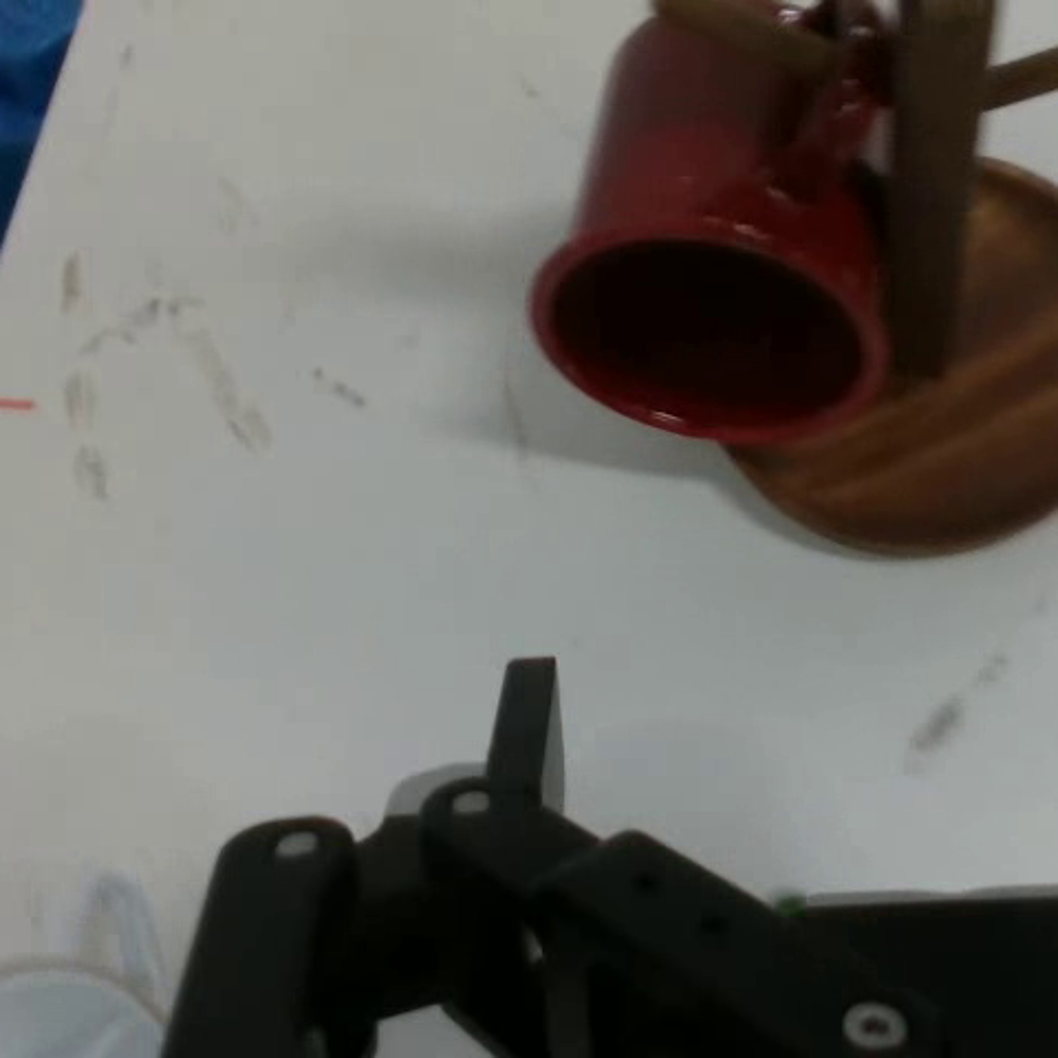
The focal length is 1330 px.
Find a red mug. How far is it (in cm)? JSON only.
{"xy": [706, 303], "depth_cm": 42.7}
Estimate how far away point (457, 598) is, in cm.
43.4
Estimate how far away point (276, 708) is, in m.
0.426
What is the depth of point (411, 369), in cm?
47.1
